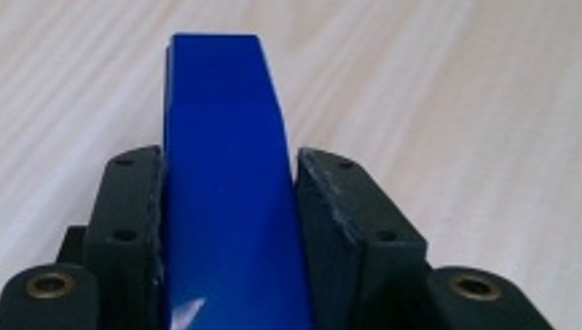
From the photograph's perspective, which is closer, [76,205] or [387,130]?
[76,205]

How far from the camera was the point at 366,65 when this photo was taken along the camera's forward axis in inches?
9.43

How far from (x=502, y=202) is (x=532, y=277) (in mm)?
28

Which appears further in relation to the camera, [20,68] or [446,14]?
[446,14]

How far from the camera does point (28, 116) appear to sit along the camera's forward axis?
0.20 m

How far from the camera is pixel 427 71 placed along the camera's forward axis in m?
0.24

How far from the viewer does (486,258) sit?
207 mm

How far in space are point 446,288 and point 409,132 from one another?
15.7 cm

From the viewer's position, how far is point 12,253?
0.17 metres

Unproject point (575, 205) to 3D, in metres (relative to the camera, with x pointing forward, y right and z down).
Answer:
(0.226, 0.099, 0.015)

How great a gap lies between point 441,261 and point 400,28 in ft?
0.33

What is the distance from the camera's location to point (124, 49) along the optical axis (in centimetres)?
22.1

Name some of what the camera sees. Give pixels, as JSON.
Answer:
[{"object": "stapler", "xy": [231, 250]}]

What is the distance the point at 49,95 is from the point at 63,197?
0.140 feet

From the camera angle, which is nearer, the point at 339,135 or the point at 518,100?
the point at 339,135

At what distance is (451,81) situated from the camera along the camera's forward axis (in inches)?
9.59

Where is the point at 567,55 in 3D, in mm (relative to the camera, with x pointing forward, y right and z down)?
(263, 111, -44)

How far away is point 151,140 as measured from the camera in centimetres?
20.3
